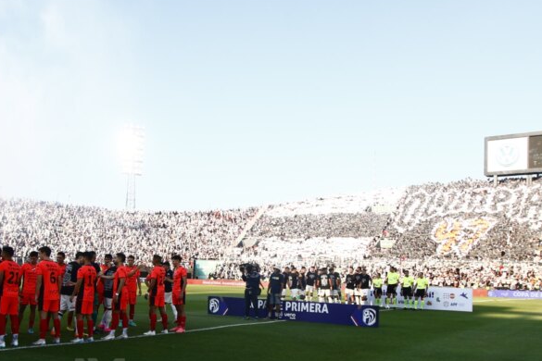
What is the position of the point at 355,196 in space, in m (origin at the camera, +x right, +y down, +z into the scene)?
(9.02, 2.04, 62.11)

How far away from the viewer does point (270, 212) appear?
6293 centimetres

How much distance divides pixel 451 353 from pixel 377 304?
12690mm

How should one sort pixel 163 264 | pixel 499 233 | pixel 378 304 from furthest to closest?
pixel 499 233, pixel 378 304, pixel 163 264

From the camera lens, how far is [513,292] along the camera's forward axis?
3493 centimetres

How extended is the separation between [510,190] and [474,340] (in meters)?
44.3

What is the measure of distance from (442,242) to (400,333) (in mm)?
37130

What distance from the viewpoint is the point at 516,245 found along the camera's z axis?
45.8m

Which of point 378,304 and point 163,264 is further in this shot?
point 378,304

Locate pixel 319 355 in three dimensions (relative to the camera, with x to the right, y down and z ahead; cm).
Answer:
(86, 316, 990)

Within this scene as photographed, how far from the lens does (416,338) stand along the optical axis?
42.9 ft

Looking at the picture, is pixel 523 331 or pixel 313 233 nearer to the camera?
pixel 523 331

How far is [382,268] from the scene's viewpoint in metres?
42.5

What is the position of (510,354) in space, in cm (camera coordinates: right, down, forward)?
(451, 333, 1055)

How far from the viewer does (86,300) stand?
10758 mm

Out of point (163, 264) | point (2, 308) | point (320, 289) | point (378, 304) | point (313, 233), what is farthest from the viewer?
point (313, 233)

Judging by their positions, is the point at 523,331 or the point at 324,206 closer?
the point at 523,331

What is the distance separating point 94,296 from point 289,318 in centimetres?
748

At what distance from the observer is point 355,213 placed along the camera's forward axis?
58860mm

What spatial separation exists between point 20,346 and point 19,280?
1212 mm

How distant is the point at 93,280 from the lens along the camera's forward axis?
10908 millimetres

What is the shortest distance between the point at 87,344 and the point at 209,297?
8.69 metres

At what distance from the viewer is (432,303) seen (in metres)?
23.5
